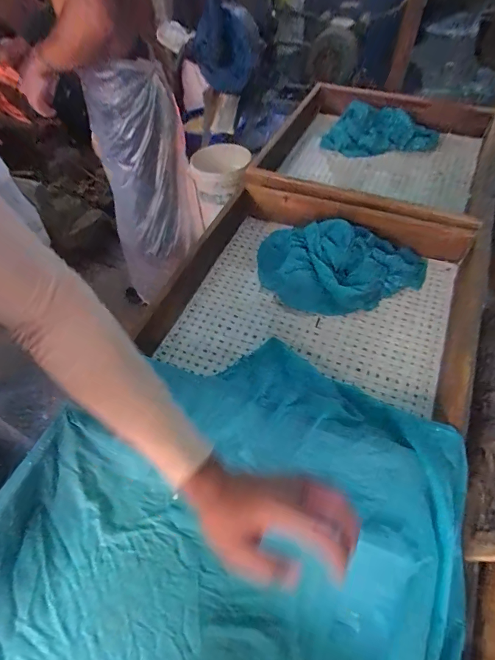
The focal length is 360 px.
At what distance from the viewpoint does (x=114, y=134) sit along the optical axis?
3.492ft

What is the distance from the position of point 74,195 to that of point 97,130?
118.1 centimetres

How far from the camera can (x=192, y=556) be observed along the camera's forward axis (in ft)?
1.410

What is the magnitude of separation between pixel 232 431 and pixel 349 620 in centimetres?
26.2

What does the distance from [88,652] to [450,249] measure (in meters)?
0.889

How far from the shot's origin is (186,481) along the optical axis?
12.97 inches

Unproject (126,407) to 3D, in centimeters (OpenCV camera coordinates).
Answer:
(-11.9, 7.9, 34.6)

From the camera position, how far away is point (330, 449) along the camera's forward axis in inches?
18.17

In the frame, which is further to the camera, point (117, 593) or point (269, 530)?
point (117, 593)

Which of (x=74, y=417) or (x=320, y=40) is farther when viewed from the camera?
(x=320, y=40)

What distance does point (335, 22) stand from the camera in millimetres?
1750

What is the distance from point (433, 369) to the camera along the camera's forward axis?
2.001 ft

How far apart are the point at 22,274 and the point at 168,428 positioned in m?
0.184

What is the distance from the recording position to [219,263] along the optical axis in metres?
0.796

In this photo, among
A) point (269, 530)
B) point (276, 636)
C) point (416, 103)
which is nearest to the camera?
point (269, 530)

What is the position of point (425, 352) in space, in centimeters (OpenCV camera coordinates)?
(31.5, 4.6, 63.2)

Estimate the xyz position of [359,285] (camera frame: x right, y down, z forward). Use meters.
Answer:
(0.204, -0.073, 0.670)

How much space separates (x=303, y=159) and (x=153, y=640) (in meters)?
1.130

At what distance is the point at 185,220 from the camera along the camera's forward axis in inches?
51.69

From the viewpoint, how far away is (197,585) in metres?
0.407

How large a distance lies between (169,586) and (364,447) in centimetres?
30.8

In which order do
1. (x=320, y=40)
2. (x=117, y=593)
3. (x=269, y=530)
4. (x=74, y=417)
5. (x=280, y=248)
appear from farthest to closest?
(x=320, y=40), (x=280, y=248), (x=74, y=417), (x=117, y=593), (x=269, y=530)

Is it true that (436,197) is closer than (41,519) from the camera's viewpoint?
No
